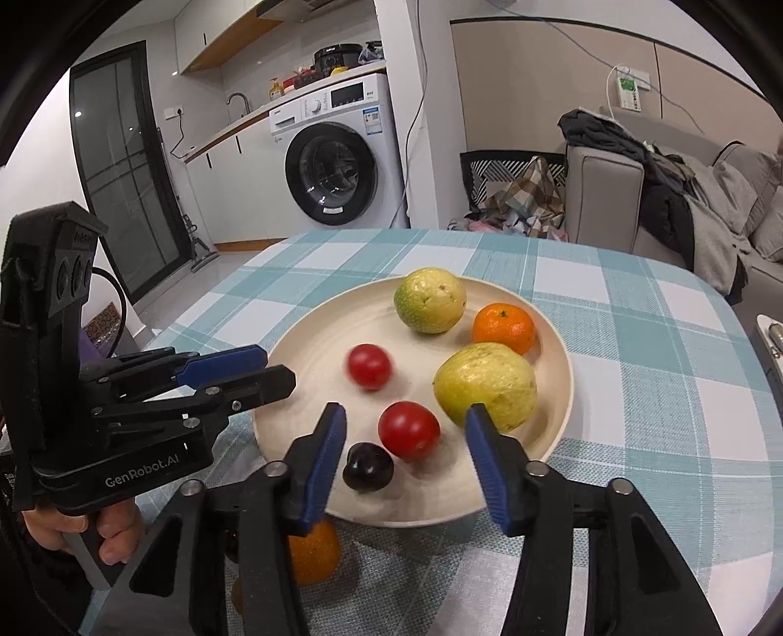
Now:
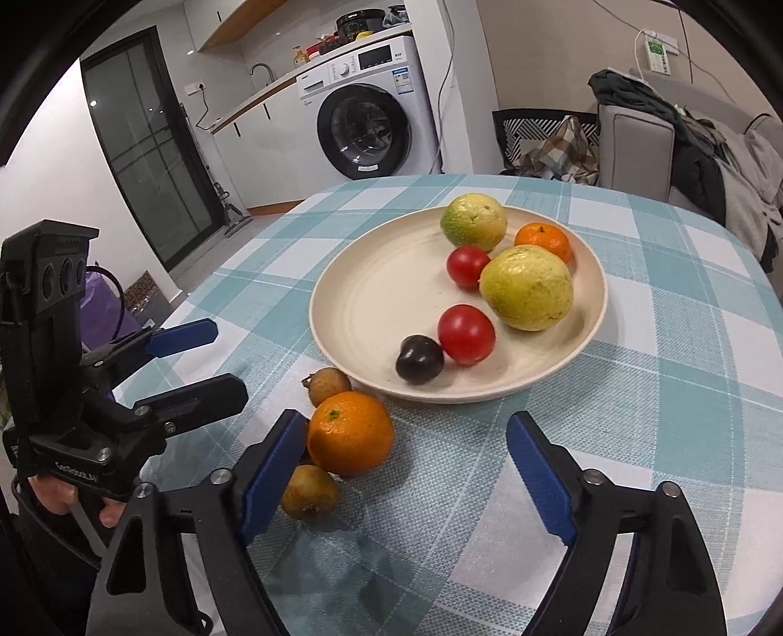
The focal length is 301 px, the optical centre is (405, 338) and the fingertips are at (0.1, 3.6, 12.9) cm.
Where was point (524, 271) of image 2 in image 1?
[485, 383]
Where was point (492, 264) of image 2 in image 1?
[449, 367]
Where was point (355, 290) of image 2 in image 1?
[302, 374]
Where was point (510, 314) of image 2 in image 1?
[466, 424]
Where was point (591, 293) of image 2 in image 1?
[556, 384]
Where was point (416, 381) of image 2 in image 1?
[364, 490]
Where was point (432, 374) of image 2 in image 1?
[380, 483]
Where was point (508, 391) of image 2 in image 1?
[453, 519]
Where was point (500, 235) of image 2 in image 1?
[456, 317]
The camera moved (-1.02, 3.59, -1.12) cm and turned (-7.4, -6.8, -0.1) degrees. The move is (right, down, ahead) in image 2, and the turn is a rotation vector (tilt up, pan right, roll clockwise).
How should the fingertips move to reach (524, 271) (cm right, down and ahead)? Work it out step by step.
Same point in image 1: (485, 383)
Lens distortion: too large to triangulate
Depth ≈ 13.6 cm
Right of the camera ≈ 5.8 cm
Down from the camera ≈ -3.3 cm
From the fingertips = (right, down, depth) − fingertips = (5.8, -3.3, 13.6) − (0.1, 3.6, 12.9) = (5.7, -6.9, 0.7) cm
Would closing now pinch that exact spot? no
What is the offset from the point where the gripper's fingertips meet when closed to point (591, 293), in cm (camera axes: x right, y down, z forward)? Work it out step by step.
Same point in image 1: (556, 384)
Lens distortion: too large to triangulate
Depth ≈ 15.9 cm
Right of the camera ≈ 11.5 cm
Down from the camera ≈ -2.8 cm
From the fingertips = (right, down, depth) − fingertips = (11.5, -2.8, 15.9) − (0.1, 3.6, 12.9) = (11.4, -6.4, 3.0) cm
Would closing now pinch that exact spot? no
